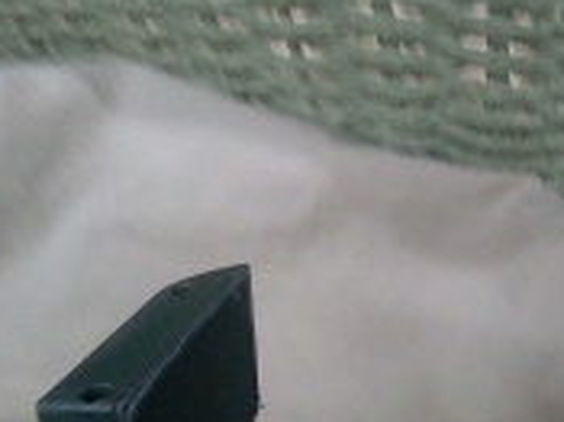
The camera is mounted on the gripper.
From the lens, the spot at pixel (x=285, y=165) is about 20 cm away.
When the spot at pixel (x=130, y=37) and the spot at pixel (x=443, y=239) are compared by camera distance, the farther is the spot at pixel (x=130, y=37).
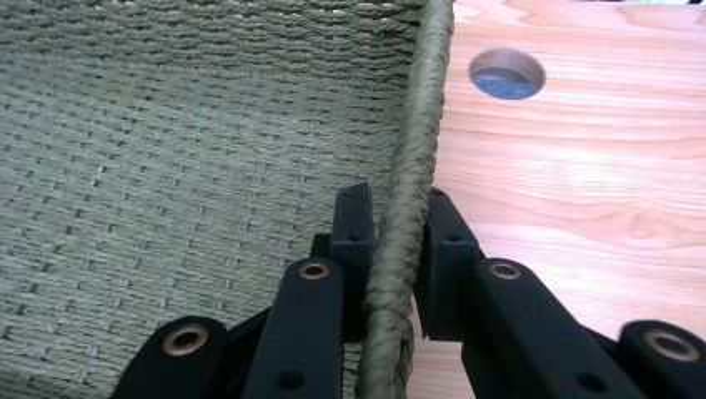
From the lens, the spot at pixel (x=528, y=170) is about 20 cm away.
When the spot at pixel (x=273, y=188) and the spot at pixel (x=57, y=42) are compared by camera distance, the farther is the spot at pixel (x=57, y=42).
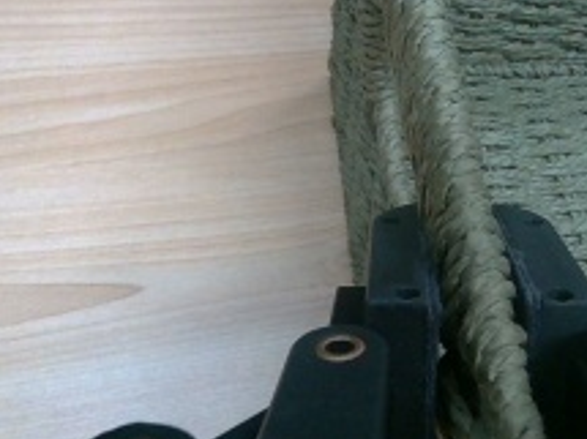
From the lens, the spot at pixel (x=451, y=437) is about 8 cm away.
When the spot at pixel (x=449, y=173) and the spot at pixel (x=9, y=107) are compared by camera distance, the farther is the spot at pixel (x=9, y=107).
